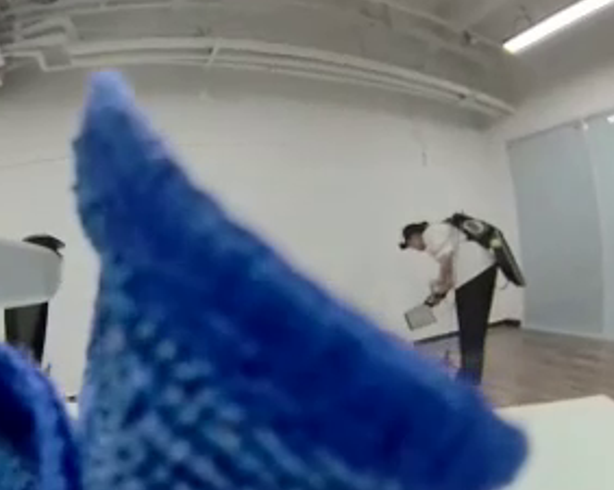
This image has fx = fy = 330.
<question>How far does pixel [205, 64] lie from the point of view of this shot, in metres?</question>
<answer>2.67</answer>
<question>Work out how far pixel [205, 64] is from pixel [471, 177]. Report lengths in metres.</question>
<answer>3.41</answer>
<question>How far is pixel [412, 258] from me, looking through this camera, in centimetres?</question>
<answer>377</answer>
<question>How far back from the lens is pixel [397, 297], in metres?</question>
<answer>3.63</answer>
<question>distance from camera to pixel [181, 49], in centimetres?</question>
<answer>248</answer>
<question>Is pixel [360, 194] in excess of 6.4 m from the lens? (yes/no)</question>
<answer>no</answer>
